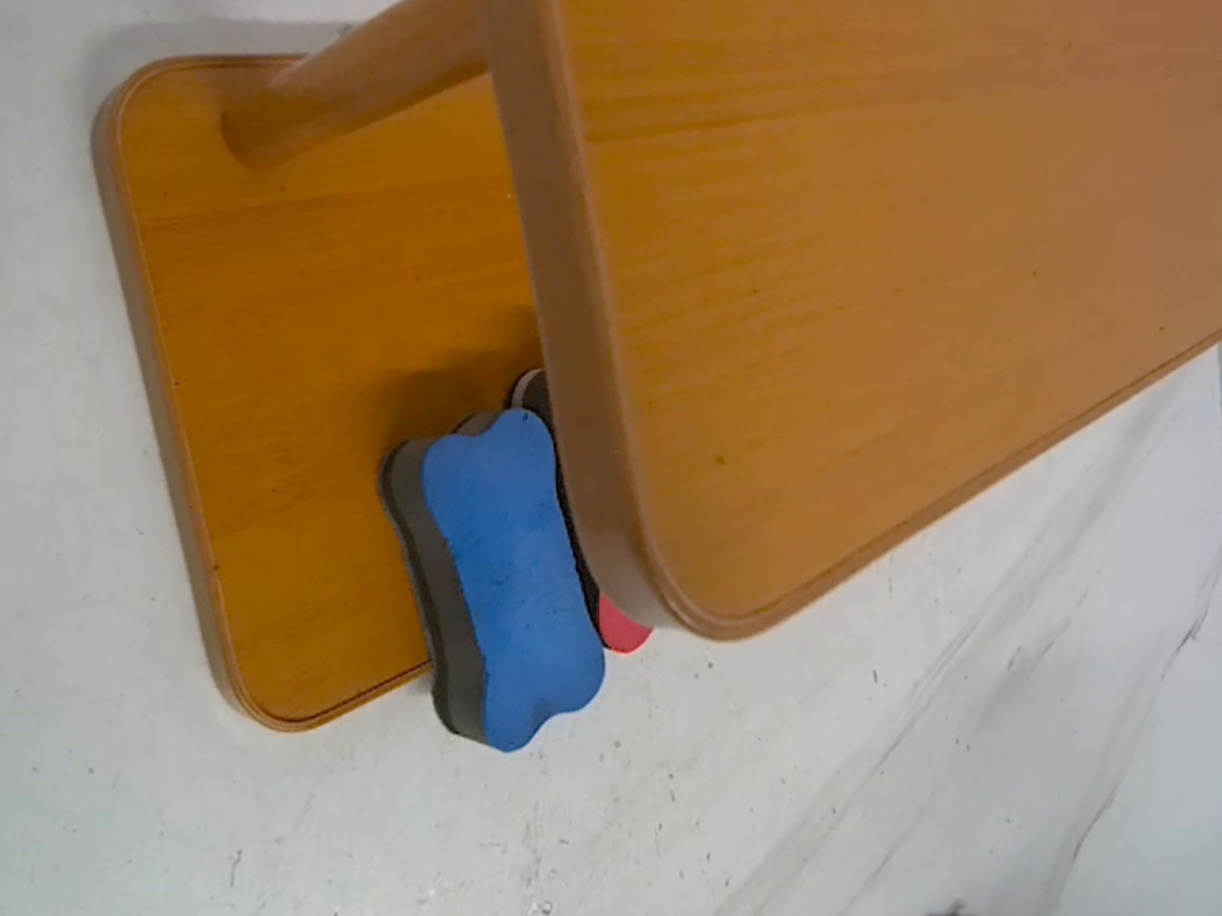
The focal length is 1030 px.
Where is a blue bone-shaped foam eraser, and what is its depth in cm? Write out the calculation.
Position in the image: (469, 486)
Edge pixels: (458, 430), (534, 732)
Size in the image = √((534 - 458)² + (732 - 430)²) = 311 px
Actual size ≈ 6.9 cm
Depth = focal length × actual size / size in the image = 1030 × 6.9 / 311 = 22.9 cm
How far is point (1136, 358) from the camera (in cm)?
19.6
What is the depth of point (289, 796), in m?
0.234
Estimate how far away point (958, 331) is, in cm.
15.4
